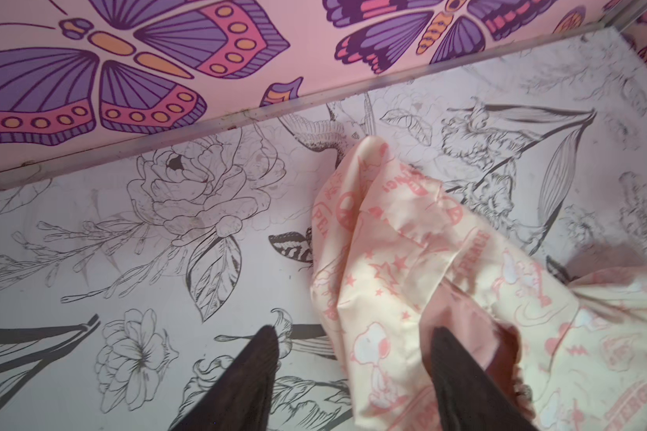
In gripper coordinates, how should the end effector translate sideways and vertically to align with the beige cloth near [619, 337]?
Right: 242 mm; down: 132 mm.

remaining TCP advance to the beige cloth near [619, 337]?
Approx. 96 mm.

